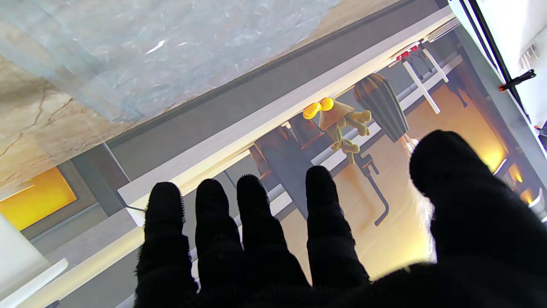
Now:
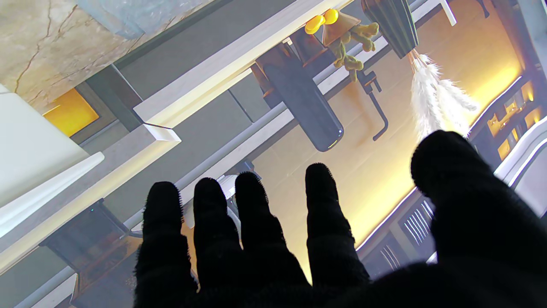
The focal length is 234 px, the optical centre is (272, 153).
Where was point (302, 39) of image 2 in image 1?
[300, 124]
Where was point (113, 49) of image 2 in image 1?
[107, 130]
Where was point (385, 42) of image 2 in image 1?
[378, 128]
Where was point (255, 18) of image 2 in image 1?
[256, 104]
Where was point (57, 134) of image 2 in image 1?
[14, 239]
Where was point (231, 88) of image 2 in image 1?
[227, 169]
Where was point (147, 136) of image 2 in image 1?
[127, 222]
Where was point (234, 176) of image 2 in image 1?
hidden
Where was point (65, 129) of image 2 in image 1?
[34, 213]
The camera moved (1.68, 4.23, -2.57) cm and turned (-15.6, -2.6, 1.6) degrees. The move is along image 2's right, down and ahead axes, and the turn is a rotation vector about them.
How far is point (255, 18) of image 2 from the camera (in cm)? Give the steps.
Match in image 1: (256, 104)
Lens distortion: small
Without the rotation = (256, 104) rotated by (15.6, 2.6, -1.6) degrees = (263, 32)
Shift in y = 32 − 18 = 14 px
Pixels from centre = 32 − 153 = -121 px
Depth = (focal length × move down − pixels from centre × move ahead) / shift = (234 × 4.23 − (-121) × (-2.57)) / 14 = (989.82 − 310.97) / 14 = 678.85 / 14 = 48.5 cm
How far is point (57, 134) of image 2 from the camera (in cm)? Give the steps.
Match in image 1: (14, 239)
Lens distortion: too large to triangulate
Depth by eye ≈ 24.4 cm
